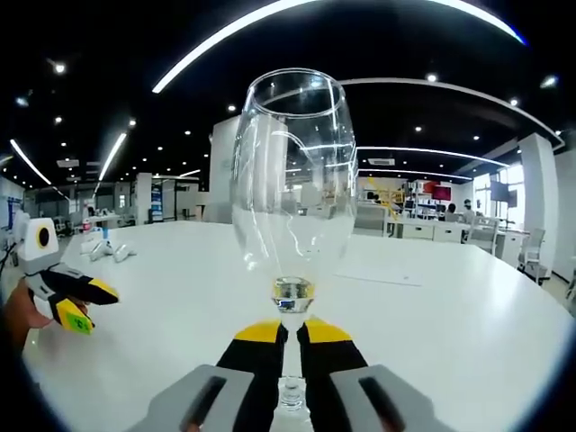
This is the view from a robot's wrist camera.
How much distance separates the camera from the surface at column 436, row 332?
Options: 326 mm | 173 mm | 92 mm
173 mm

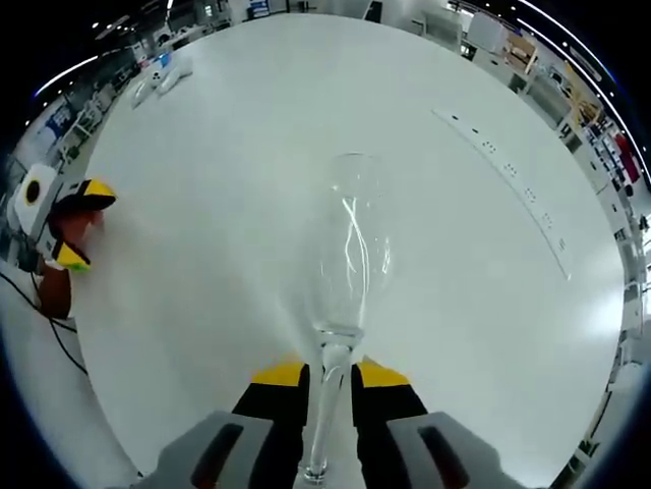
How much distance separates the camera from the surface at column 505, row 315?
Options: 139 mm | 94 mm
139 mm

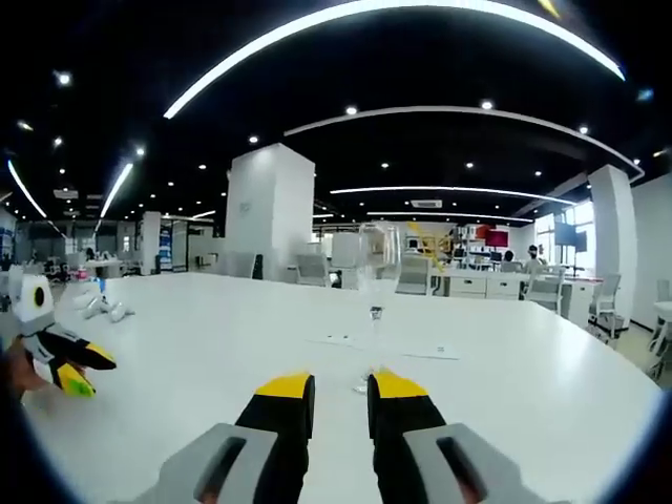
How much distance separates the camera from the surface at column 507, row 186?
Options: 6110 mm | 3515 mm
3515 mm

